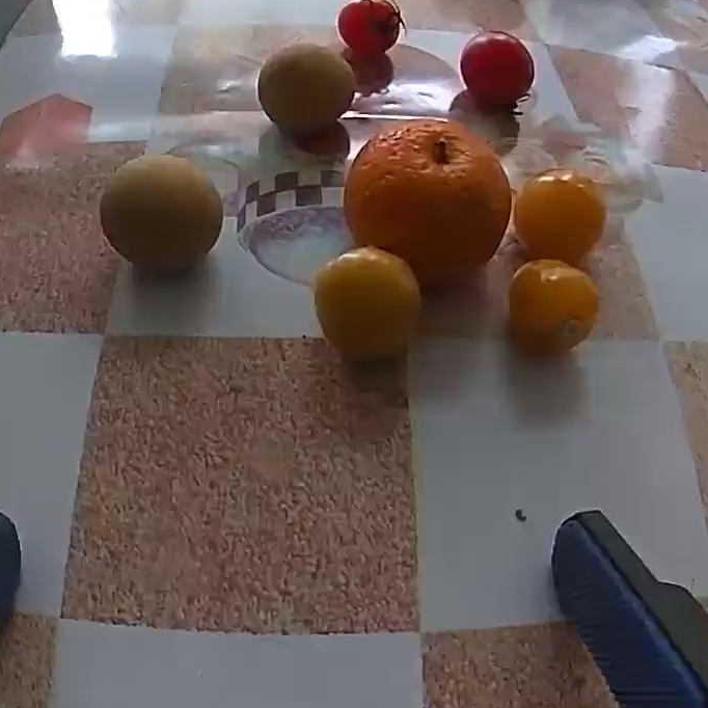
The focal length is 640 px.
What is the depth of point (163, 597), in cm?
10.7
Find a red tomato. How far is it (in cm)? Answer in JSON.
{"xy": [372, 22], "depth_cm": 18.0}
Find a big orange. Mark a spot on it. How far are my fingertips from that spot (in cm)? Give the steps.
Where the fingertips would meet: at (280, 497), depth ≈ 13.1 cm
Big orange: at (430, 195), depth ≈ 12.4 cm
Forward = object depth - fingertip depth = 12.4 - 13.1 = -0.7 cm
Right of the fingertips ≈ 3.0 cm
Down from the fingertips ≈ -6.2 cm
Total distance = √(forward² + right² + down²) = √((-0.7)² + 3.0² + (-6.2)²) = 6.9 cm
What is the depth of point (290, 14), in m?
0.21
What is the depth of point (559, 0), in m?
0.23
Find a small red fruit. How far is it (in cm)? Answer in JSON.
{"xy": [498, 70], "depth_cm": 16.8}
